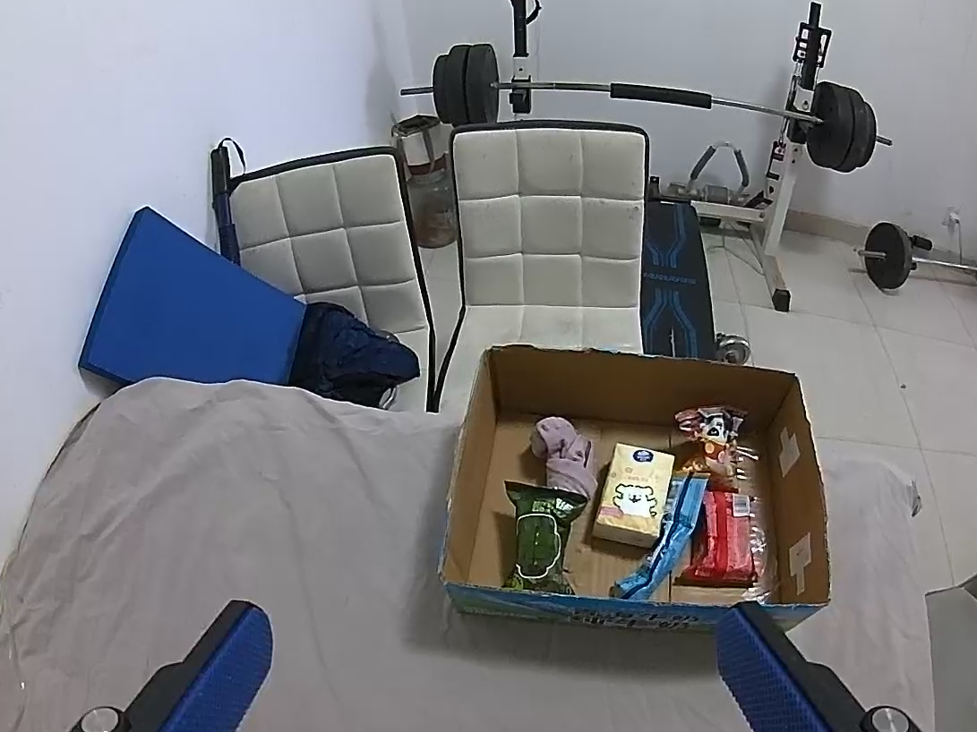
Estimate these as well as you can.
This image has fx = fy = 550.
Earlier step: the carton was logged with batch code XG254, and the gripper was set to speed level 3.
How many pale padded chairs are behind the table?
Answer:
Two
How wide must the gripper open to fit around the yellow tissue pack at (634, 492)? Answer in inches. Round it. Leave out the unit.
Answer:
3
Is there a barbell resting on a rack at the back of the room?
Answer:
Yes, there is
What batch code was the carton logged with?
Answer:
XG254
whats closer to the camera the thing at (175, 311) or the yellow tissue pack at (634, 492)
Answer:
yellow tissue pack
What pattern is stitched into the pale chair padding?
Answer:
A grid of squares
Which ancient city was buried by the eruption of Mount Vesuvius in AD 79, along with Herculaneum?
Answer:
Pompeii
